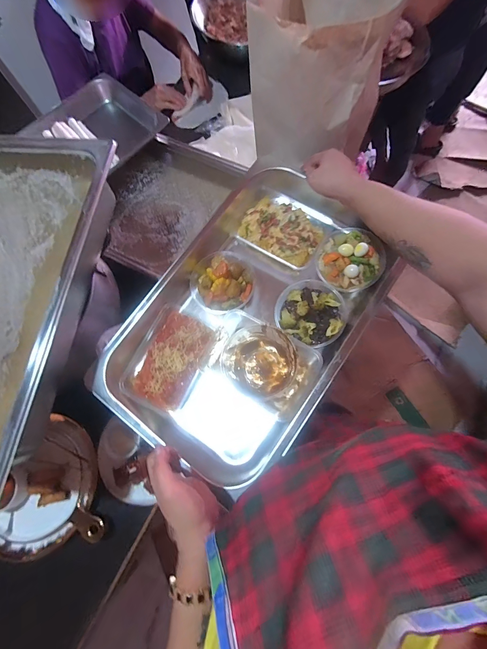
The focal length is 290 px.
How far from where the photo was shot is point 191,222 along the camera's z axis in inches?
27.19

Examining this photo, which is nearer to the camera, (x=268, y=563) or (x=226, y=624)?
(x=226, y=624)

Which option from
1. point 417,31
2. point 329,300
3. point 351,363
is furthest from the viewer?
point 351,363

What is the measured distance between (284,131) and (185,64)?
0.521 metres

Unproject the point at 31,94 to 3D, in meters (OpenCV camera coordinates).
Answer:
(-0.944, -1.028, 1.288)

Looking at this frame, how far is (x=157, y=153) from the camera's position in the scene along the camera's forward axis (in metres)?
0.808

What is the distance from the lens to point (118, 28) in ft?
2.678

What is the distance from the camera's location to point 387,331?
56.47 inches

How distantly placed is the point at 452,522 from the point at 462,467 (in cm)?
5.0

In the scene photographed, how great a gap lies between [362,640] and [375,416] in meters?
1.301

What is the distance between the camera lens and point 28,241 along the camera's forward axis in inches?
18.43

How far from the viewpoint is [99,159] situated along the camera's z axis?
47.4 centimetres

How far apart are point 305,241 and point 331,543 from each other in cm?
44.9

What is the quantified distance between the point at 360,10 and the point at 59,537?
1077 millimetres

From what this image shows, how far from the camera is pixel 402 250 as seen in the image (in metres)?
0.371

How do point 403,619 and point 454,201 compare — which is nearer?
point 403,619

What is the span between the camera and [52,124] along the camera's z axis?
28.24 inches

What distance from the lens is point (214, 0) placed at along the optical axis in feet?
2.933

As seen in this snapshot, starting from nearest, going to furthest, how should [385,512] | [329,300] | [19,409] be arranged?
1. [385,512]
2. [19,409]
3. [329,300]

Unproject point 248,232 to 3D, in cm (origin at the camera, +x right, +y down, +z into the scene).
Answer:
(0.9, -17.6, 55.2)

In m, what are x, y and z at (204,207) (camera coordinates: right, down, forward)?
(-0.094, -0.283, 0.702)

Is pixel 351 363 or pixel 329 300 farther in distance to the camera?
pixel 351 363

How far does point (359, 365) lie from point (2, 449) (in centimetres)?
135.9
